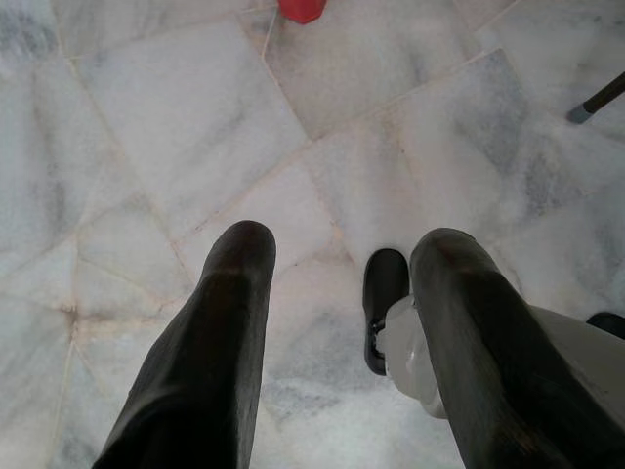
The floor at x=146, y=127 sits 68.4 centimeters from the camera.
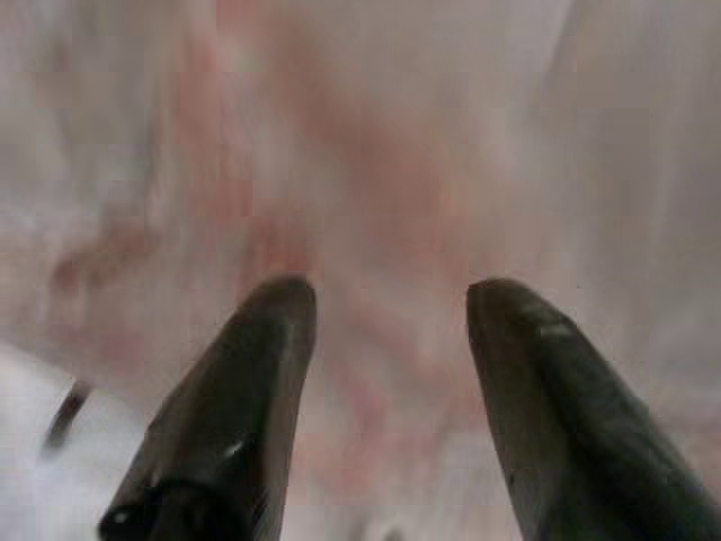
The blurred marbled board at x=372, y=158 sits 14.3 centimeters from the camera.
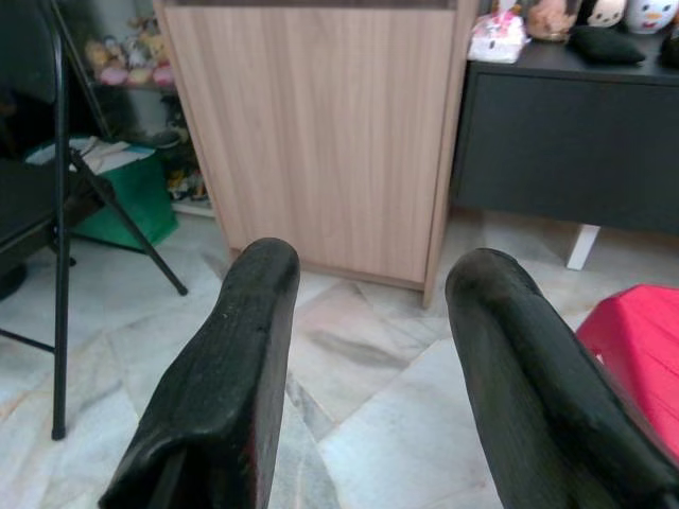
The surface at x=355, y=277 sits 117.5 centimeters from the camera.
